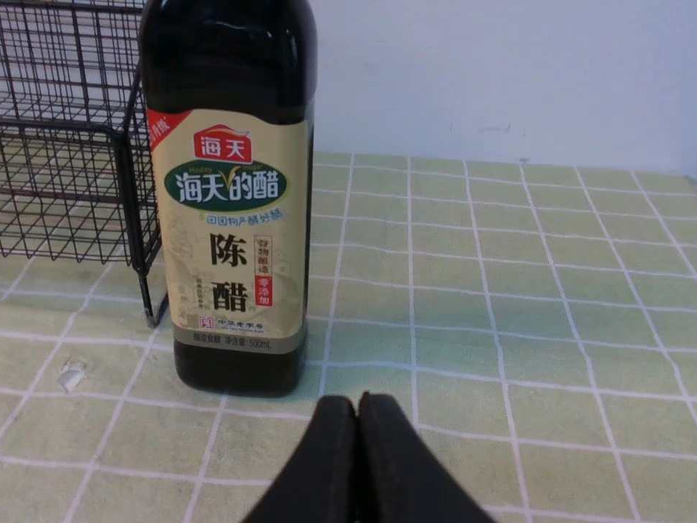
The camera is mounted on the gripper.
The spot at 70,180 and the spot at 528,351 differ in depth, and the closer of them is the spot at 528,351.
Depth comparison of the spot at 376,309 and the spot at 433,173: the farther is the spot at 433,173.
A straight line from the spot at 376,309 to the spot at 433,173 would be 21 centimeters long.
